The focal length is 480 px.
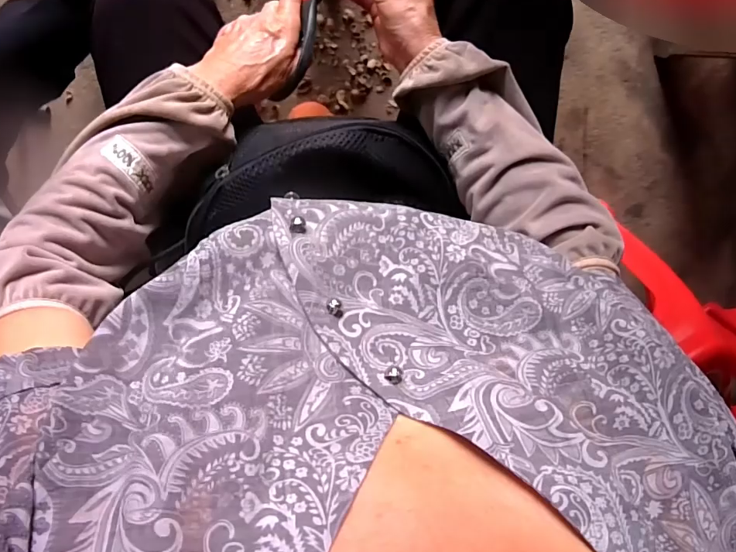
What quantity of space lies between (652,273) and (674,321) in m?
0.117

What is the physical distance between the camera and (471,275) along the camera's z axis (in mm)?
270

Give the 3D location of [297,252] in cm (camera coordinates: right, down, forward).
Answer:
(-3.8, -1.2, 25.5)

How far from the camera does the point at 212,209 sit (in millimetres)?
352

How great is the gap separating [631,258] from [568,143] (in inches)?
10.64

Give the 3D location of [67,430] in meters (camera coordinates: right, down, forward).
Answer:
(-0.127, 0.072, 0.170)

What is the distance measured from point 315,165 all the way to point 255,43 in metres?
0.127

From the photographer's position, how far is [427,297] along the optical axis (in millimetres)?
268

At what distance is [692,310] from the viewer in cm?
61.2

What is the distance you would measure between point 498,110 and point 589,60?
0.637 metres

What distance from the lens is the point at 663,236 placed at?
945mm

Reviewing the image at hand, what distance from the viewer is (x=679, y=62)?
790 mm

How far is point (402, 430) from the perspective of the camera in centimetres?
20.8

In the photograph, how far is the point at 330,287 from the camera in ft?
0.851

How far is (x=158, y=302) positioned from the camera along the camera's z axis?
0.230 metres

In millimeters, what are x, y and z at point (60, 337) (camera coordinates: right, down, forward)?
(-192, 45, 257)
